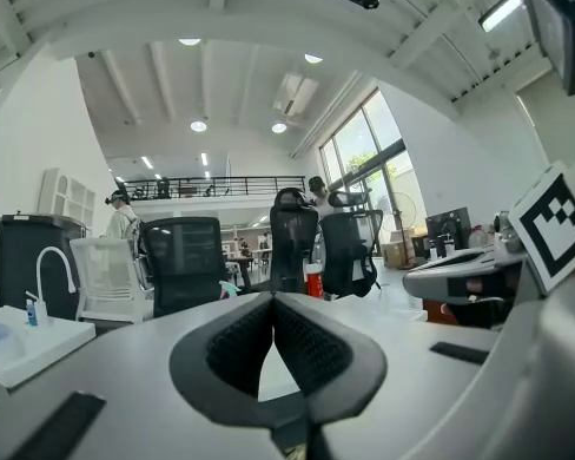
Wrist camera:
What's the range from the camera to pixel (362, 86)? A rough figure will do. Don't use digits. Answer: three hundred fifty-four centimetres
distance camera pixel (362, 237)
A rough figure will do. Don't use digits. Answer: one hundred thirty-two centimetres
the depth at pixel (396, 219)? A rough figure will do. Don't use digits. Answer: three hundred ninety-one centimetres
